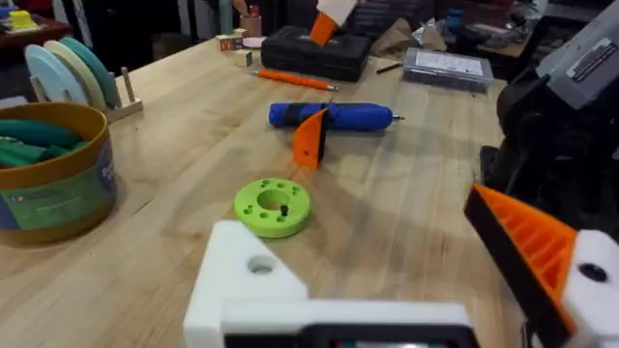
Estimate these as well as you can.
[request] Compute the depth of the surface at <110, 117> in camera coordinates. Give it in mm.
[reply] Looks like 563 millimeters.
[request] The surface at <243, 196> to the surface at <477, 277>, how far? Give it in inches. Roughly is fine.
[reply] Approximately 10 inches.
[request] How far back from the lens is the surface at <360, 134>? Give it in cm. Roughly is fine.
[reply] It's about 59 centimeters away.
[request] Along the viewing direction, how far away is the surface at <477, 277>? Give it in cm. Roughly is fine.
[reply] Around 36 centimeters.
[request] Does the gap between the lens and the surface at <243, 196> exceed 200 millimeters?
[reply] Yes
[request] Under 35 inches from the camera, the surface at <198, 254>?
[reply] Yes
